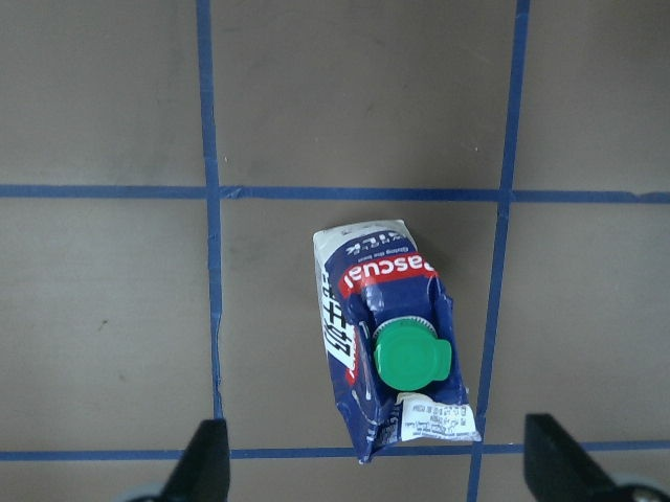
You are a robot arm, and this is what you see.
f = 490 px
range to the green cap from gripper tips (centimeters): 6.3
